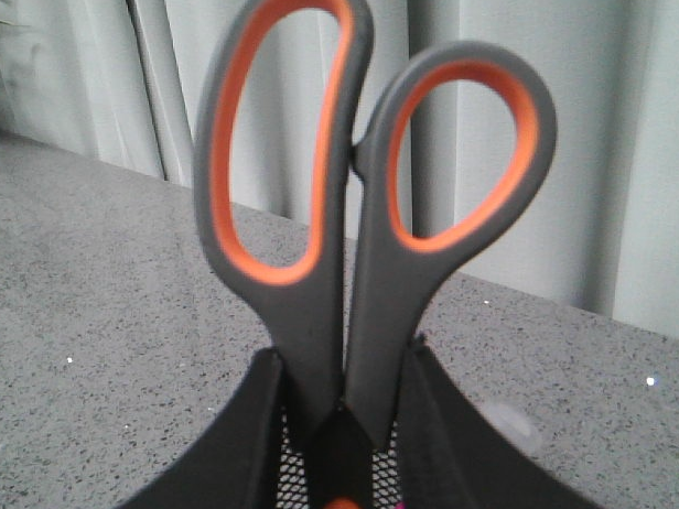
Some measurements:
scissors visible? Yes
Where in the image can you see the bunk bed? No bunk bed in this image
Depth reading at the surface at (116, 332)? About 36.2 centimeters
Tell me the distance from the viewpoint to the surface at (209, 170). About 11.8 centimeters
